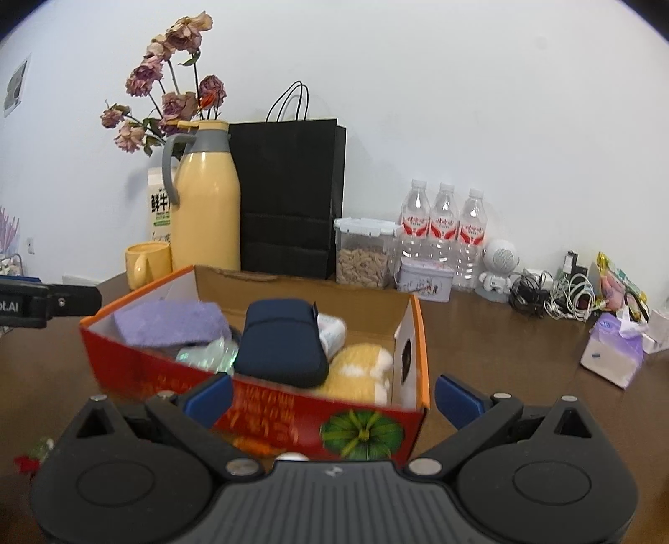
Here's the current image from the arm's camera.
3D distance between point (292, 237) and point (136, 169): 611 millimeters
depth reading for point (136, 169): 750 millimeters
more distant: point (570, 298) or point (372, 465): point (570, 298)
